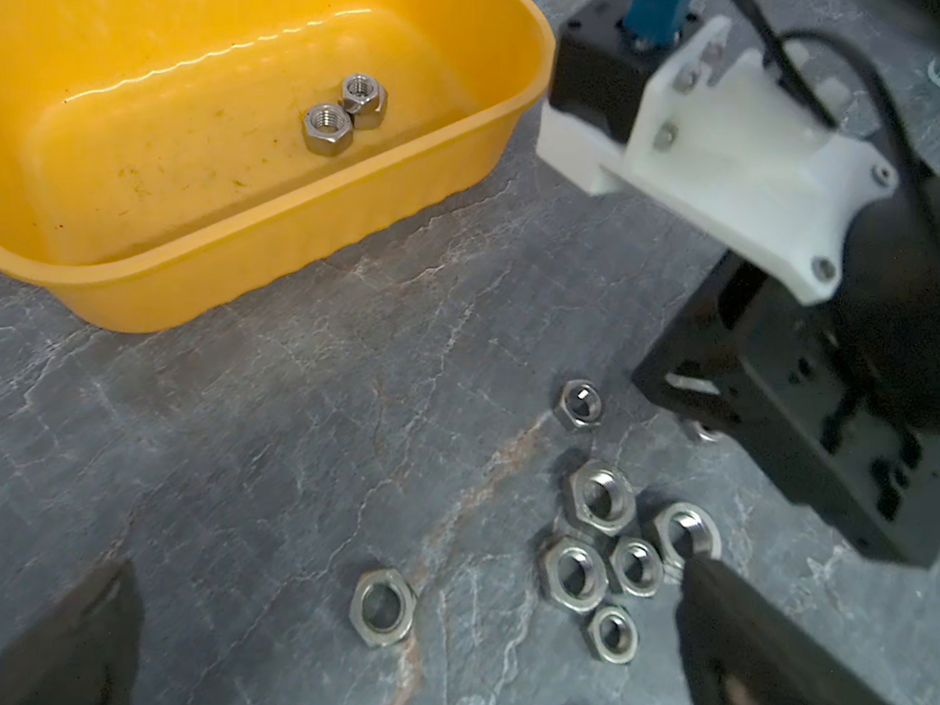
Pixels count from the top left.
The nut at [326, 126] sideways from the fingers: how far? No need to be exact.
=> left by 0.04 m
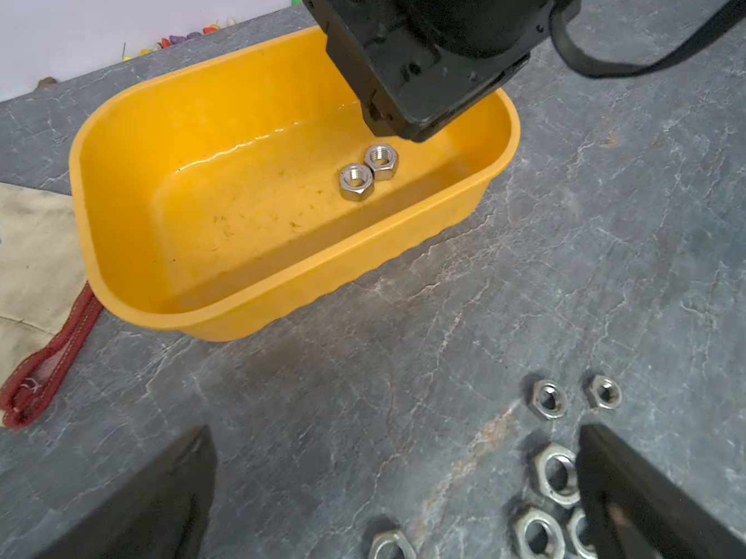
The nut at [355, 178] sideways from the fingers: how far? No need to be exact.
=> left by 0.03 m
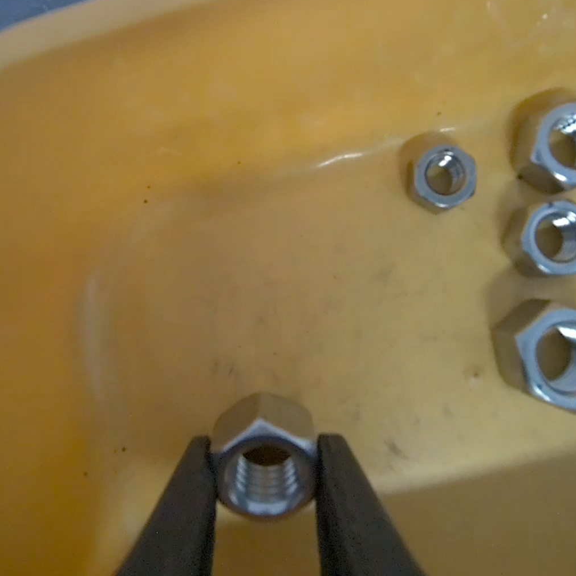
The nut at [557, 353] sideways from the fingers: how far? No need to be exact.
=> right by 0.08 m
